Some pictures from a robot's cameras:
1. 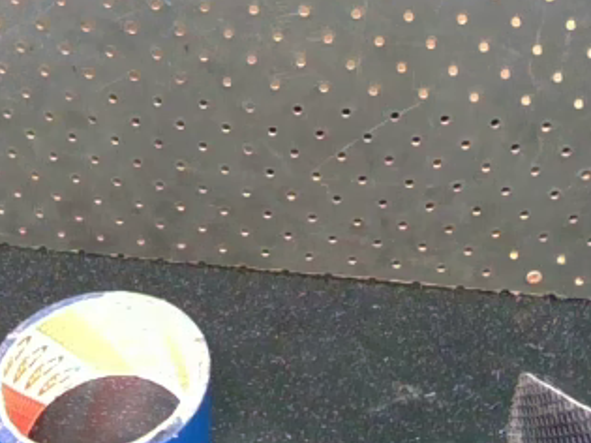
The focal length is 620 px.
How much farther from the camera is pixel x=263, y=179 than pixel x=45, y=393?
8 cm
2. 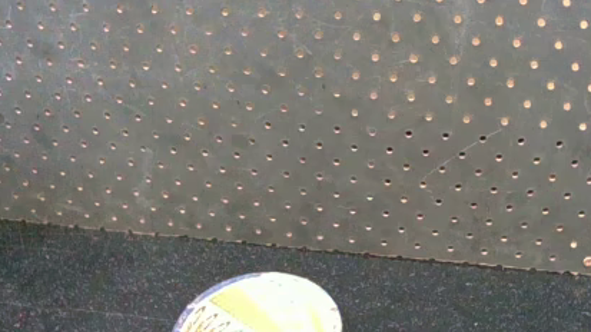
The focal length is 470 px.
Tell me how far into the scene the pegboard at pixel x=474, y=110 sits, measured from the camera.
31 cm
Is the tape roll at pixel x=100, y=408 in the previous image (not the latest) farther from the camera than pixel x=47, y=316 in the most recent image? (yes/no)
no
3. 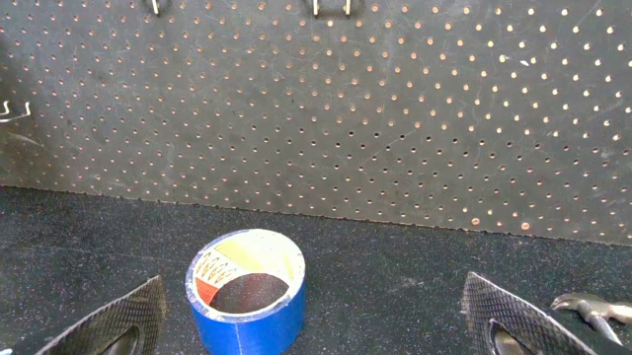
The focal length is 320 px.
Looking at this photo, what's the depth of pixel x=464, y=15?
27 cm
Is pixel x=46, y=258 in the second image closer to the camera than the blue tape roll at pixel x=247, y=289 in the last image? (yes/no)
no
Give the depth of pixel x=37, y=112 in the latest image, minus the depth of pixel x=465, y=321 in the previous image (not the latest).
8 cm
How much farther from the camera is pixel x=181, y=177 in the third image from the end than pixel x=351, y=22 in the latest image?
6 cm
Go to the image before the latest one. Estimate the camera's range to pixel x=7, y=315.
34 cm
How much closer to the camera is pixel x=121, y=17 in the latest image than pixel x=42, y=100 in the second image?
8 cm
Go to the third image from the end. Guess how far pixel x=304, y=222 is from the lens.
36 cm
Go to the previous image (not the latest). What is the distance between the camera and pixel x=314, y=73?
33 cm
